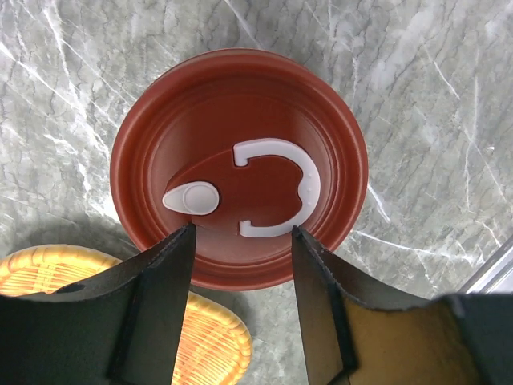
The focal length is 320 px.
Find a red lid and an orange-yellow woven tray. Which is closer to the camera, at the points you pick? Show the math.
Red lid: at (234, 134), depth ≈ 13.0 cm
Orange-yellow woven tray: at (214, 348), depth ≈ 25.4 cm
Depths: 13.0 < 25.4
Answer: red lid
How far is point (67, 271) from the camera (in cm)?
20.6
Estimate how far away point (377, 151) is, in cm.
20.9
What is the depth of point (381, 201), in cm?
22.6
